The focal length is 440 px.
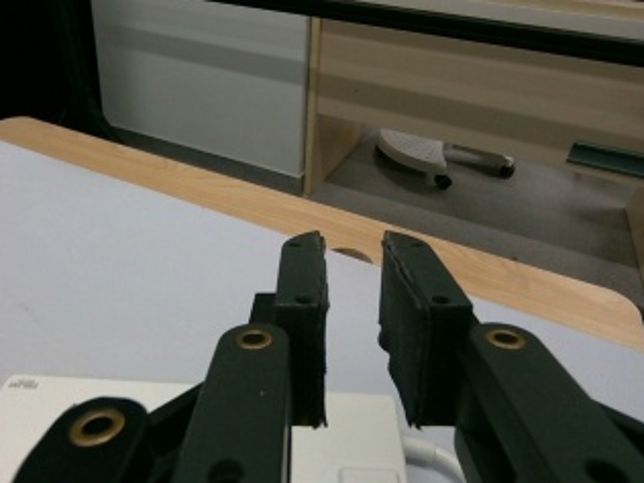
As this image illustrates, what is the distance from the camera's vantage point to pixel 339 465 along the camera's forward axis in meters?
0.212

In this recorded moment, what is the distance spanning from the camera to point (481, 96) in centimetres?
129.2

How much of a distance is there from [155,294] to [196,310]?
3.6 cm

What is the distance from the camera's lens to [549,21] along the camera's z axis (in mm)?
792

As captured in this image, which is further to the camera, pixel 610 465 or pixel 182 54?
pixel 182 54

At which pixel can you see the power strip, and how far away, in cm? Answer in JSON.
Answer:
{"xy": [25, 386], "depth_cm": 23.2}

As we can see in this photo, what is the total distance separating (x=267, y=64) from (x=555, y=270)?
1140 mm

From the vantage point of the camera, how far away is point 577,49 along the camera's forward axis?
2.523ft

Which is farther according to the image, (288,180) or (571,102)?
(288,180)

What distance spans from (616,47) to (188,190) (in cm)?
74.4

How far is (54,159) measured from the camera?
1.601 ft

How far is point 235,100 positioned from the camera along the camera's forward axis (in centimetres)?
154.0

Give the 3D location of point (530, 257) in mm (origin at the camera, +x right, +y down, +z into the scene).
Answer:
(688, 54, 1472)

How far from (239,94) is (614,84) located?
111.0cm

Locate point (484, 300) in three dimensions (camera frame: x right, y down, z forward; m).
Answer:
(0.128, 0.047, 0.352)

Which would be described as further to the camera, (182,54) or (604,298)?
(182,54)

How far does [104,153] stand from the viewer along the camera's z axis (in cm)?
55.1

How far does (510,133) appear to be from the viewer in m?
1.315
